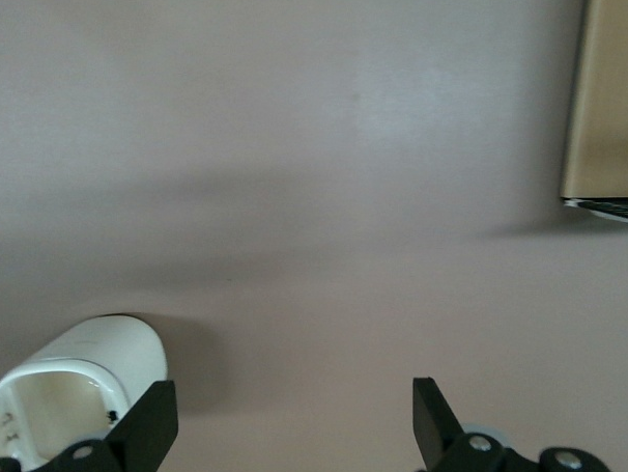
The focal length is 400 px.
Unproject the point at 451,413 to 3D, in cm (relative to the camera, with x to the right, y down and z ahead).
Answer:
(3.9, 5.0, 11.0)

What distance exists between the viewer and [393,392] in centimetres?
54.6

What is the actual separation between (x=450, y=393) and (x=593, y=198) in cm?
31.2

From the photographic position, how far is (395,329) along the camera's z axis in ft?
1.723

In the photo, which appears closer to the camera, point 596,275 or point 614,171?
point 614,171

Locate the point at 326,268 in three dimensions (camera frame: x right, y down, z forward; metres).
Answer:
(0.016, 0.041, 0.506)

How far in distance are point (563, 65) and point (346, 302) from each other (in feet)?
1.242

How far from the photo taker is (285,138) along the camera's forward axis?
469 mm

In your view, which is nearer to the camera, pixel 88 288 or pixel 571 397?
pixel 88 288

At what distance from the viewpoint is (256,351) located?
53.2cm

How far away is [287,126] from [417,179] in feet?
0.547

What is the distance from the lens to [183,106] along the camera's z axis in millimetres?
460

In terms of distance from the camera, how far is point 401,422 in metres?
0.558

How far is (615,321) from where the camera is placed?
1.716ft

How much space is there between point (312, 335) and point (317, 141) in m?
0.249

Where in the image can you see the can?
(80, 389)

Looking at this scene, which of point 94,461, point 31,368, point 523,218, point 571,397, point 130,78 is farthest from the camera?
point 571,397

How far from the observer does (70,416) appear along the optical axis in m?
0.426
